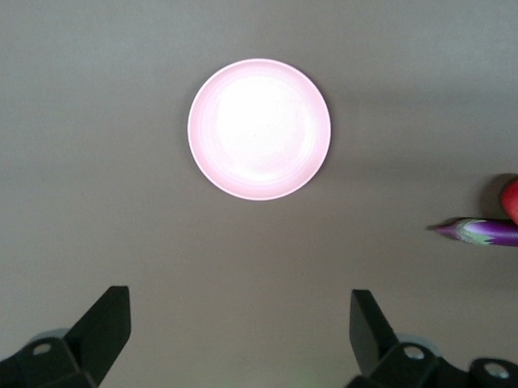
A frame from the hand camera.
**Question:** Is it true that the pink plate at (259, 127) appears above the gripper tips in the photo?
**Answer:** Yes

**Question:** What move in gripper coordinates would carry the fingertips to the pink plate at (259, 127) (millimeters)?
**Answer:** 3 right, 90 up and 388 forward

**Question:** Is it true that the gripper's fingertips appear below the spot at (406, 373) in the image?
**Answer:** No

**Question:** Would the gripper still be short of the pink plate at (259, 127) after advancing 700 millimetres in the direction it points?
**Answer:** No

